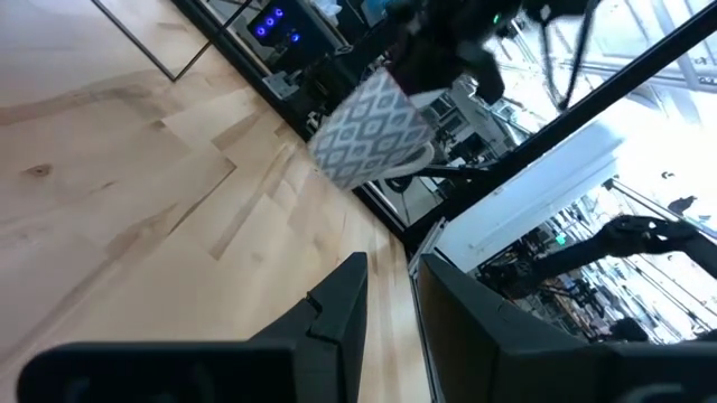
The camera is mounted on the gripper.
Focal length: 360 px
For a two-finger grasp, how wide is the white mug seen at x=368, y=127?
roughly 10.2cm
